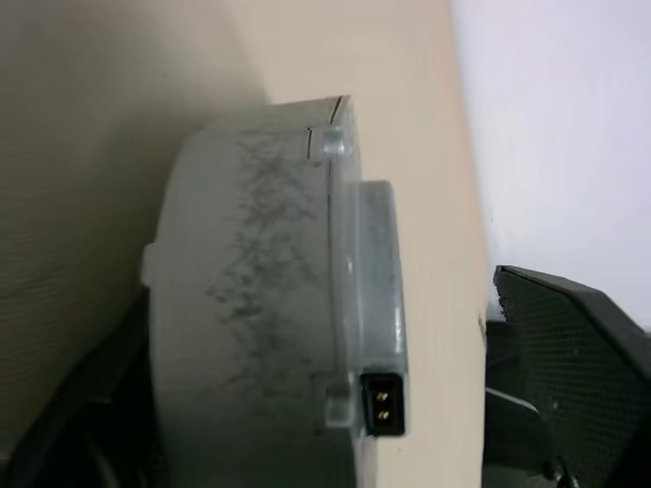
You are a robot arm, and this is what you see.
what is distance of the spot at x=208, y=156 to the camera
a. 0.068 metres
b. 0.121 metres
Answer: a. 0.068 metres
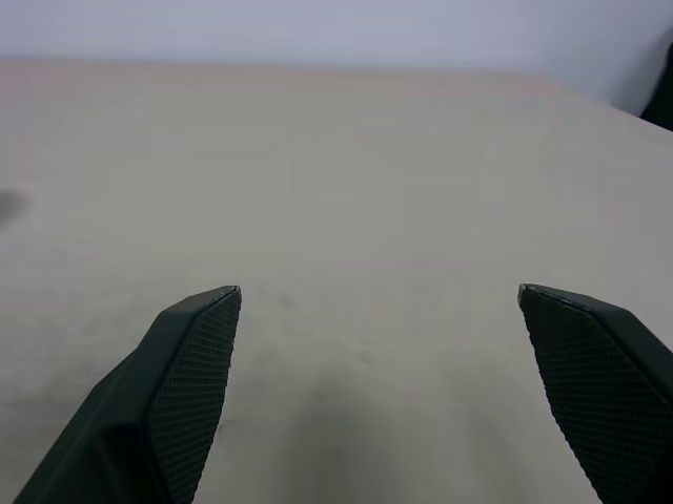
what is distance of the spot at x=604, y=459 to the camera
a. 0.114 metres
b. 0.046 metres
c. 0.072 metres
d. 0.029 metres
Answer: c. 0.072 metres
